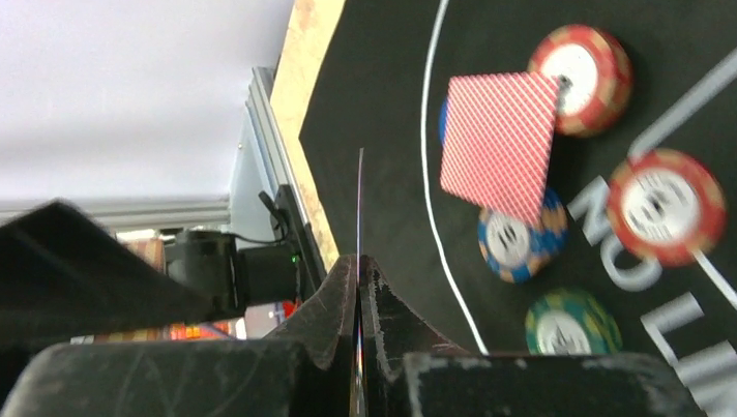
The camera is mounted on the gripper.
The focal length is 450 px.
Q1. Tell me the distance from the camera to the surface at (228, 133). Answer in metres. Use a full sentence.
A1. The estimated depth of the surface at (228, 133) from the camera is 0.701 meters.

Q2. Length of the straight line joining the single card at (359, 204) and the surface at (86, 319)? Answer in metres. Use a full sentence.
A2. The actual distance between the single card at (359, 204) and the surface at (86, 319) is close to 0.238 meters.

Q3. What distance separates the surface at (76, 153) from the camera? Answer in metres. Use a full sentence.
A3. From the lens, the surface at (76, 153) is about 0.633 meters away.

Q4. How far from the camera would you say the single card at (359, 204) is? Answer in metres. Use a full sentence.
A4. The depth of the single card at (359, 204) is 0.372 meters.

